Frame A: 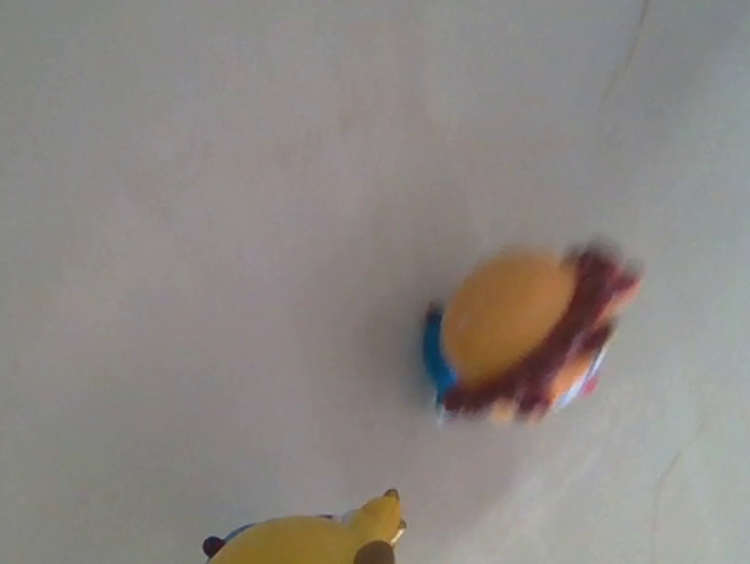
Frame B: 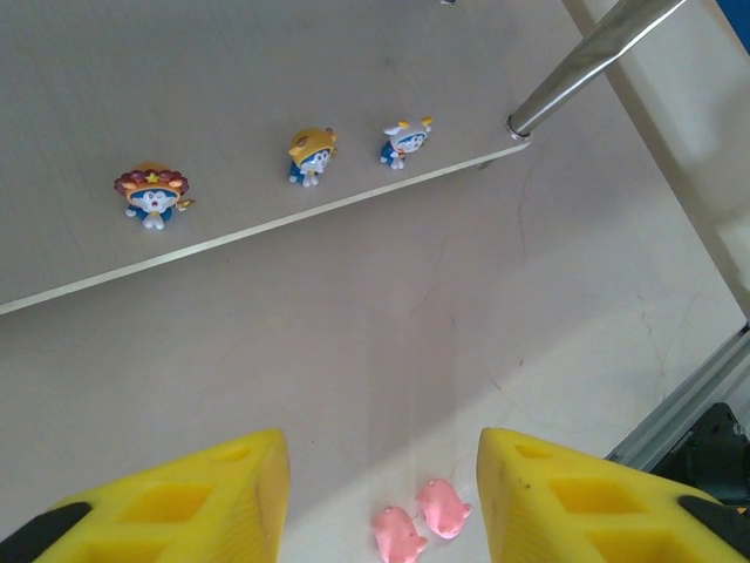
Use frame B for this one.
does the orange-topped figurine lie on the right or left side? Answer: Left
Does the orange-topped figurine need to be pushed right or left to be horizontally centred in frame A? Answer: Left
